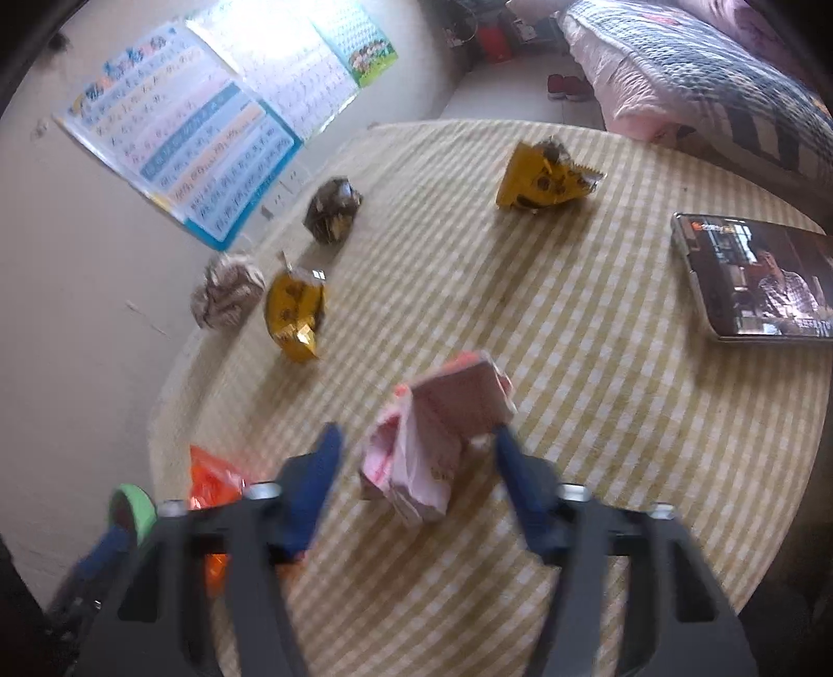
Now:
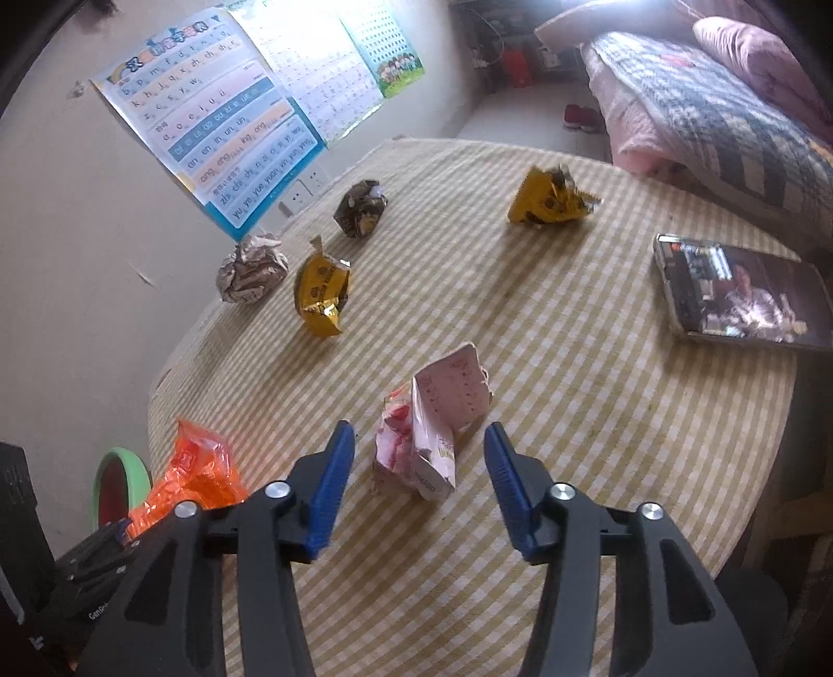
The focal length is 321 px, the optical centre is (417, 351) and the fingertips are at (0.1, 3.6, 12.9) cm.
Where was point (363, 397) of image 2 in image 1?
[348, 433]
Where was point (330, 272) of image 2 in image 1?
[300, 291]
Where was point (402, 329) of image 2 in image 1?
[385, 350]
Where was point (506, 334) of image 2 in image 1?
[506, 351]
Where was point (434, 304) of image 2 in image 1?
[420, 316]
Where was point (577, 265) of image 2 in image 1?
[583, 256]
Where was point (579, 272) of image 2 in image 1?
[586, 265]
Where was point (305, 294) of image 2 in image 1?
[275, 319]
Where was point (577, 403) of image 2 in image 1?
[594, 434]
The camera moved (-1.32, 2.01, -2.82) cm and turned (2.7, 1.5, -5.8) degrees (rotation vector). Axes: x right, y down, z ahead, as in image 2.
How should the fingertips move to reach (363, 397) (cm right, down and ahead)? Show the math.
In image 1: (348, 433)
Lens distortion: small
With the camera's turn undone = (348, 433) rotated by (-2.7, -1.5, 5.8) degrees = (329, 442)
Disparity in y = 442 - 397 = 45 px
Pixels from centre = 442 - 351 = 91 px
Depth = (focal length · move down - pixels from centre · move ahead) / disparity = (321 · 2.01 - 91 · (-2.82)) / 45 = (645.21 - (-256.62)) / 45 = 901.83 / 45 = 20.0 cm
Right of the camera = (x - centre x) · depth / focal length = (363 - 417) · 20.0 / 321 = -3.4 cm
Down from the camera = (y - centre y) · depth / focal length = (397 - 351) · 20.0 / 321 = 2.9 cm
From the fingertips = (right, down, depth) - fingertips = (-3.4, 2.9, 20.0) - (0.1, 3.6, 12.9) = (-3.5, -0.7, 7.1) cm
Between the fingers? no
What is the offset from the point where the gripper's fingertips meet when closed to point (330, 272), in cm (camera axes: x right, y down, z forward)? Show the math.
In image 1: (300, 291)
Lens distortion: too large to triangulate
Depth by eye ≈ 22.6 cm
Right of the camera ≈ -6.4 cm
Down from the camera ≈ -5.8 cm
From the fingertips = (right, down, depth) - fingertips = (-6.4, -5.8, 22.6) - (0.1, 3.6, 12.9) = (-6.5, -9.4, 9.7) cm
Between the fingers? no
